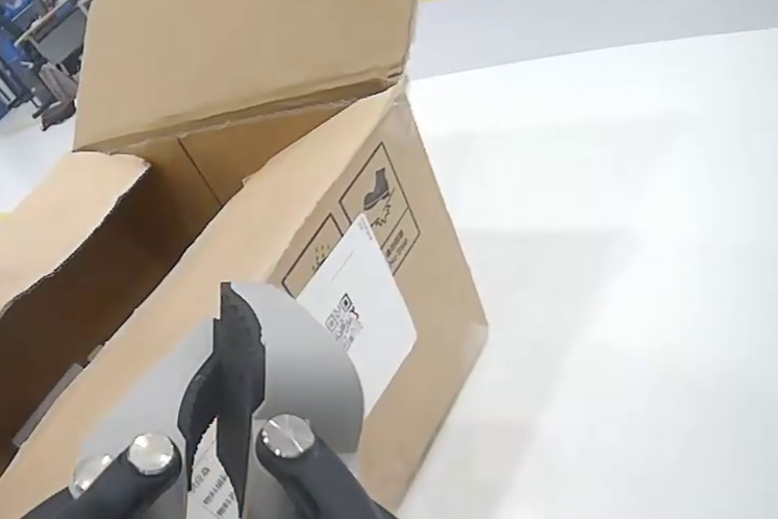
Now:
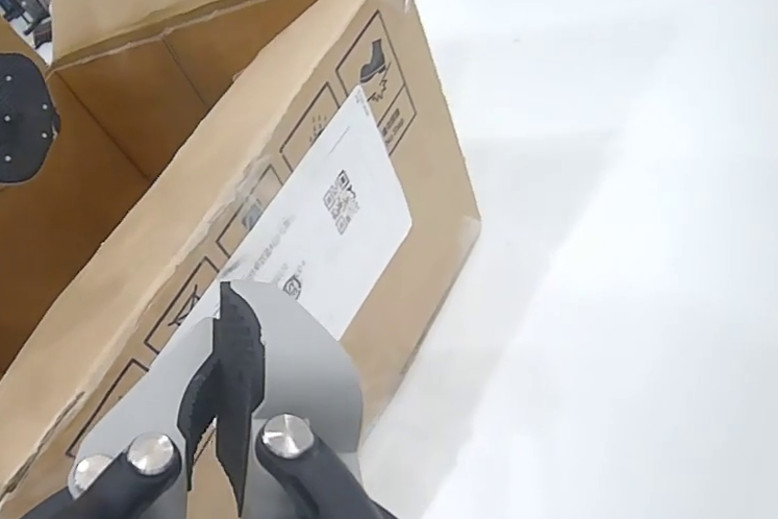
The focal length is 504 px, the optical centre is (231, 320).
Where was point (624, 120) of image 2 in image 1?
[607, 202]
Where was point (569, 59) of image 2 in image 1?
[551, 148]
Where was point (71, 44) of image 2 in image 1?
[91, 136]
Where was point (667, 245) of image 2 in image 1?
[656, 317]
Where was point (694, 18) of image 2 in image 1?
[663, 109]
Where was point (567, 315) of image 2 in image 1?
[569, 384]
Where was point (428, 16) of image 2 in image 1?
[419, 108]
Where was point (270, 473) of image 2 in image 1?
on the gripper
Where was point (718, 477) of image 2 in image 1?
out of view
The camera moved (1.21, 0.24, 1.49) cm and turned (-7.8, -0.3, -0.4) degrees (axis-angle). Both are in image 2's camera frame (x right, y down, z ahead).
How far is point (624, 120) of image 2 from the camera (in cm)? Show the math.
Same point in image 1: (607, 202)
Lens distortion: too large to triangulate
Depth by eye ≈ 26.8 cm
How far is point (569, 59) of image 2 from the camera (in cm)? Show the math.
Same point in image 1: (551, 148)
Lens distortion: too large to triangulate
Depth by eye ≈ 31.4 cm
